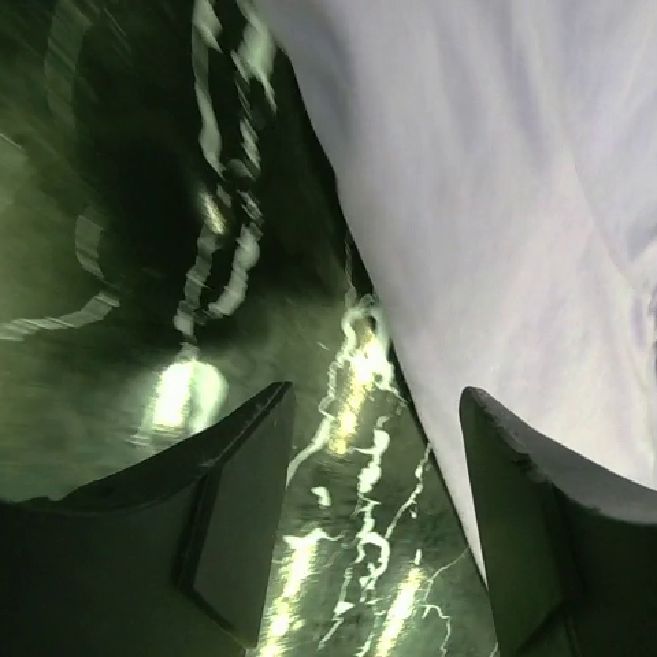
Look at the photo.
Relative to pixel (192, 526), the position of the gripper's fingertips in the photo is higher.
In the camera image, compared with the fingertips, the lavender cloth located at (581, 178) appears higher.
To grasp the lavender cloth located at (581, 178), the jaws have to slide right.
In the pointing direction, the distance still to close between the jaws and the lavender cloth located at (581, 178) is 9.0cm.
